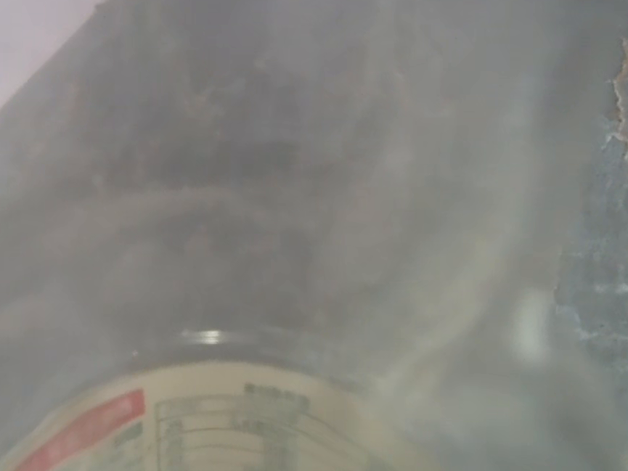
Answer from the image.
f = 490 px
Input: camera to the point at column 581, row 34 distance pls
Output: From the lens, the point at column 581, row 34 is about 277 millimetres away.
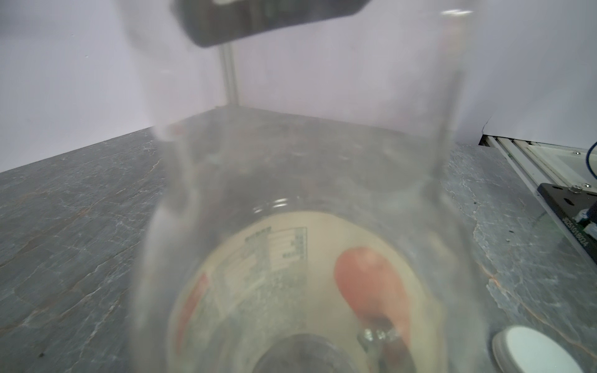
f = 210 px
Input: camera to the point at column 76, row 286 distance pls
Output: From the lens, the point at column 76, row 286 is about 168 millimetres away.
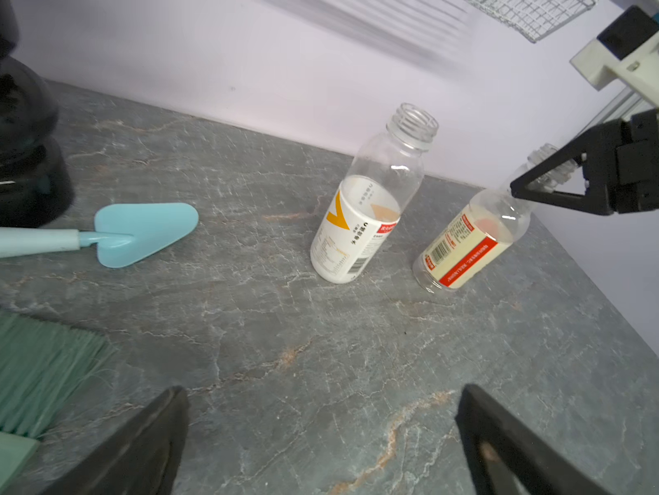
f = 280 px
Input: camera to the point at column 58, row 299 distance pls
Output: From the lens, the point at column 58, row 299 is about 211 millimetres away.
